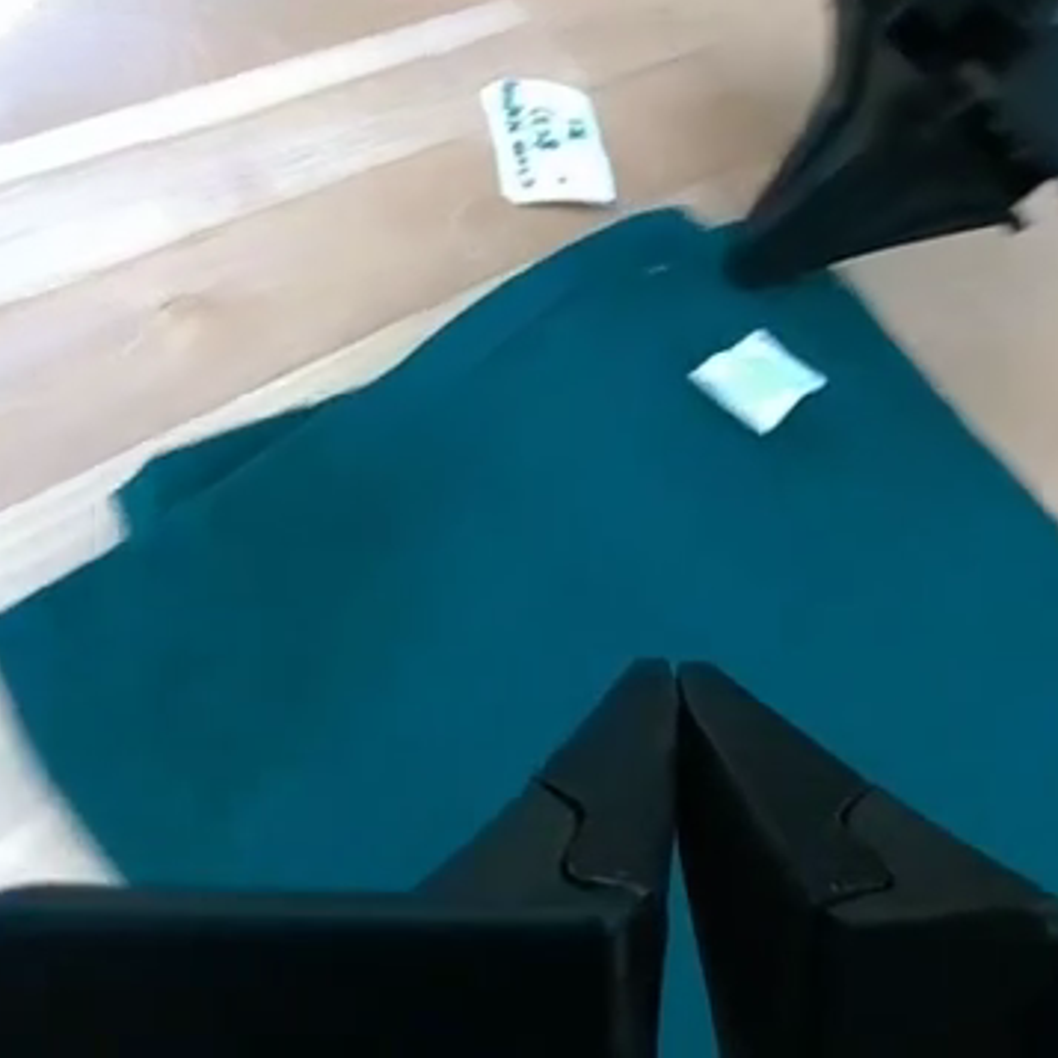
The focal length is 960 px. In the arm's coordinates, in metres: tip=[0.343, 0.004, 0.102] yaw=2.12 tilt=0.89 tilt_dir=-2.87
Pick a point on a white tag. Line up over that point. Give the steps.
White tag: at (546, 134)
Spot straight below the gripper: (457, 862)
Error right in the picture ≈ 0.014 m
Error up in the picture ≈ 0.220 m
Picture right, in the arm's axes = (cos(yaw), sin(yaw)) = (cos(2.12), sin(2.12)) = (-0.522, 0.853)
Picture up, in the arm's axes = (-sin(yaw), cos(yaw)) = (-0.853, -0.522)
Move = error right × picture right + error up × picture up = 0.014 × (-0.522, 0.853) + 0.220 × (-0.853, -0.522) = (-0.195, -0.103) m
Goal = tip + move = (0.343, 0.004) + (-0.195, -0.103) = (0.148, -0.099) m
Length of the move = √((-0.195)² + (-0.103)²) = 0.221 m
Lined up before moving (within 0.02 m)? 0.221 ≥ 0.02, so no
